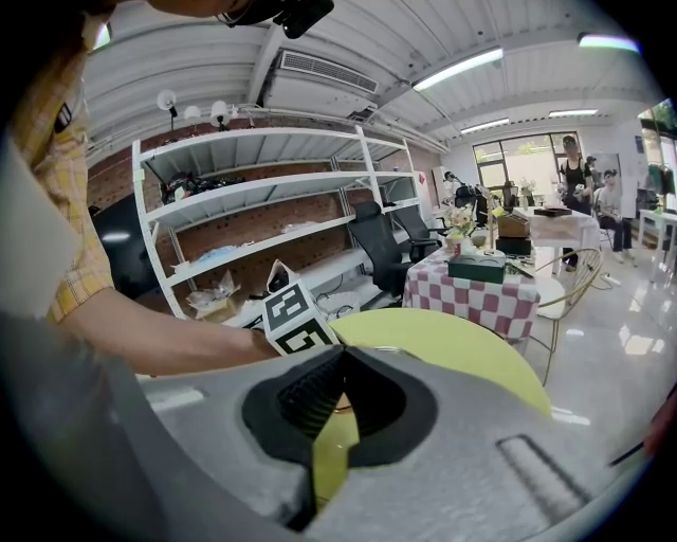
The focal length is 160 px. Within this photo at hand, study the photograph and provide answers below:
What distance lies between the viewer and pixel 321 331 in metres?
0.18

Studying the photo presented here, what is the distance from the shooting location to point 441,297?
74.0cm

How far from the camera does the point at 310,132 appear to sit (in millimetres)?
1153

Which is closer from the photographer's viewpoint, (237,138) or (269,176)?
(237,138)

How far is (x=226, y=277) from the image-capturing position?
103.7cm

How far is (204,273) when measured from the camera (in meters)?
1.30

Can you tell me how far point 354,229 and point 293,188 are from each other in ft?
2.32

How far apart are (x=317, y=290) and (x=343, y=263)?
0.61 meters

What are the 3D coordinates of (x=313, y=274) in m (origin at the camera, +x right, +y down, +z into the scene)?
(-0.272, 0.094, 1.516)

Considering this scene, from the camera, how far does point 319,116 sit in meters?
1.71

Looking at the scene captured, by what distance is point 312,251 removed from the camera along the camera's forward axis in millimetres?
2008

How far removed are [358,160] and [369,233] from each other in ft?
5.20

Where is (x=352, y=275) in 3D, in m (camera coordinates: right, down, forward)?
(0.161, 0.164, 2.395)

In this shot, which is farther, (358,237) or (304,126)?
(304,126)

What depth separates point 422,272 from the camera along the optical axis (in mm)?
818

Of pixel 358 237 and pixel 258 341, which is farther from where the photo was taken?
pixel 358 237

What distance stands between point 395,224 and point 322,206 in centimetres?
142.4

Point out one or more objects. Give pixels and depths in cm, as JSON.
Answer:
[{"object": "table", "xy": [455, 355], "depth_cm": 26.5}]
